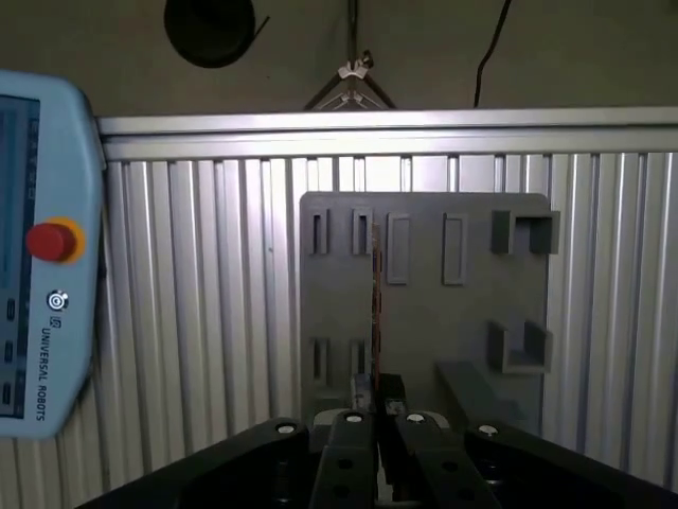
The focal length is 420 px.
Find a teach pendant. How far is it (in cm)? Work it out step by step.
Pixel: (41, 264)
Endpoints: (52, 77), (52, 435)
Span in the image = 435 - 77 = 358 px
Physical span: about 28.7 cm
Distance = focal length * physical span / span in the image = 420 * 28.7 / 358 = 33.7 cm
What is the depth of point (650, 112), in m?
0.34
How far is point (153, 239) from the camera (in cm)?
36.0
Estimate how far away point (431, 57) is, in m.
1.12
